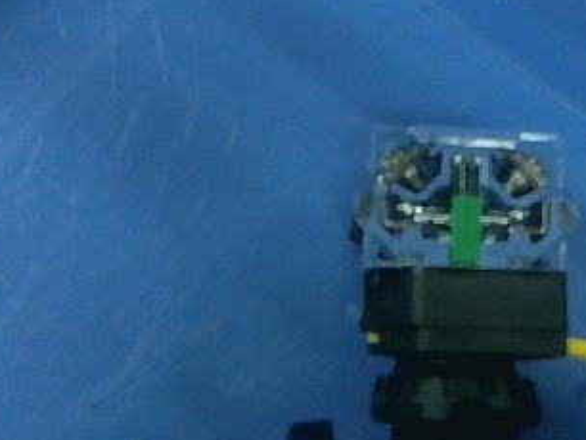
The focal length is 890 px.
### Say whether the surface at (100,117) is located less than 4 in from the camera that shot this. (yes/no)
no

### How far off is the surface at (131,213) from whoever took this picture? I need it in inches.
Around 6.8 in.

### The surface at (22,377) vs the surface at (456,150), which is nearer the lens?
The surface at (456,150) is in front.

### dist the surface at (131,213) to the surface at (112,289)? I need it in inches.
Looks like 0.6 in.

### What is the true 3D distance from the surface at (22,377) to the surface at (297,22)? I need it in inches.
Close to 3.3 in.

